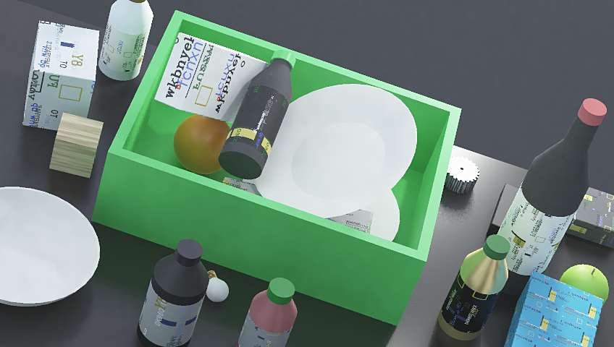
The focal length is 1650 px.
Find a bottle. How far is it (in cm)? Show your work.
Pixel: (258, 118)
Edges: (241, 105), (281, 122)
Size in the image = √((281 − 241)² + (122 − 105)²) = 43 px
Physical size ≈ 5.5 cm
Distance from the camera = focal length × physical size ÷ size in the image = 1650 × 5.5 ÷ 43 = 211.0 cm
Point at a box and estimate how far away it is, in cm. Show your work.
Pixel: (207, 78)
Edges: (198, 114), (223, 47)
Size in the image = √((223 − 198)² + (114 − 47)²) = 72 px
Physical size ≈ 8.7 cm
Distance from the camera = focal length × physical size ÷ size in the image = 1650 × 8.7 ÷ 72 = 199.4 cm
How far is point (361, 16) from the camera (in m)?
3.989
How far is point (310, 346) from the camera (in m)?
1.985
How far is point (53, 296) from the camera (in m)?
1.917
